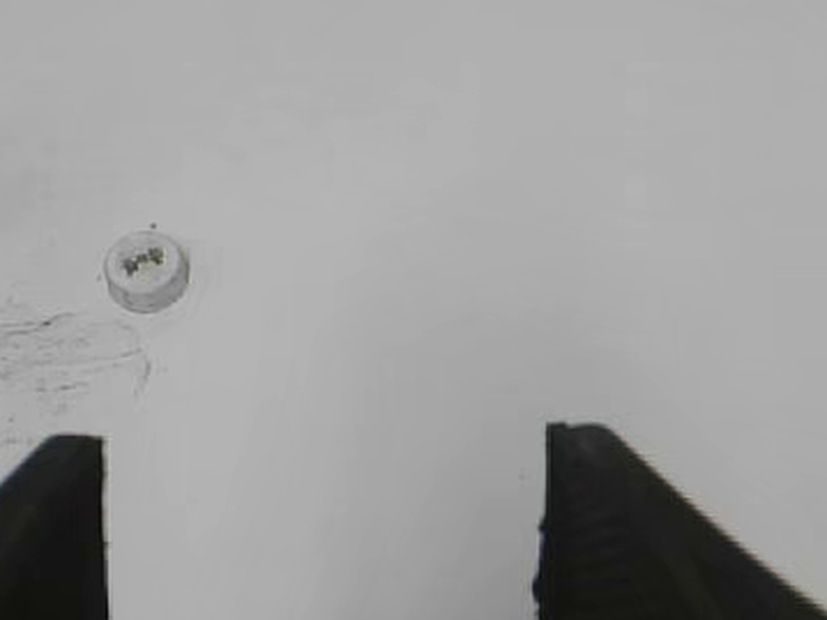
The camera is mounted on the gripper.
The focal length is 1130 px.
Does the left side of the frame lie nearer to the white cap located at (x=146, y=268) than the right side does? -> yes
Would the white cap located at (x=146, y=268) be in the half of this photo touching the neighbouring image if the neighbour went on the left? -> yes
